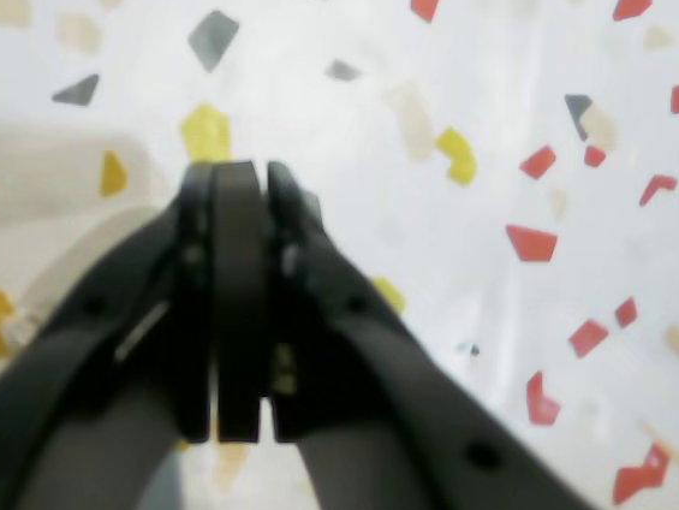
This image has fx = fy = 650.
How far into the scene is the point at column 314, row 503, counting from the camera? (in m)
0.132 metres
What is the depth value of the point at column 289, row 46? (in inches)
5.4 inches
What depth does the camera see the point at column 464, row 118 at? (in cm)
15.4 centimetres
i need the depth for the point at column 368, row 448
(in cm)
7.8 centimetres
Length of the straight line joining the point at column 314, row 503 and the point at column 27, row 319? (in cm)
6.7 centimetres
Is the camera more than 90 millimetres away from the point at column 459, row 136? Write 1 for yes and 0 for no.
1
